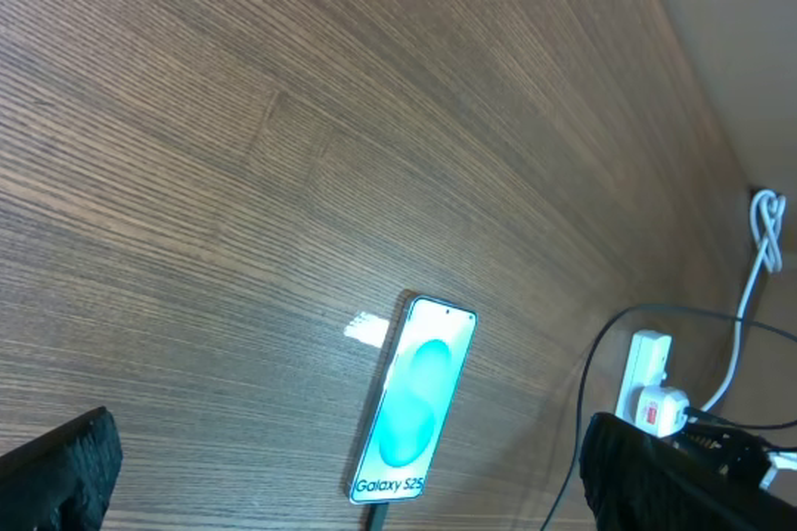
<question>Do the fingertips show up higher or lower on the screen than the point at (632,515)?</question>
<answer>Higher</answer>
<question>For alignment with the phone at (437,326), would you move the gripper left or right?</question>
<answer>Right</answer>
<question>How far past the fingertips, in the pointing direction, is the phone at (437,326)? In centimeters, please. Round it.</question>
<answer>~21 cm</answer>
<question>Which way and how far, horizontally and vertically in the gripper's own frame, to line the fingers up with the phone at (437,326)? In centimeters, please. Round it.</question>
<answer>Right 6 cm, down 11 cm</answer>
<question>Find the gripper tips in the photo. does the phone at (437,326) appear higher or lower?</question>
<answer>Higher</answer>
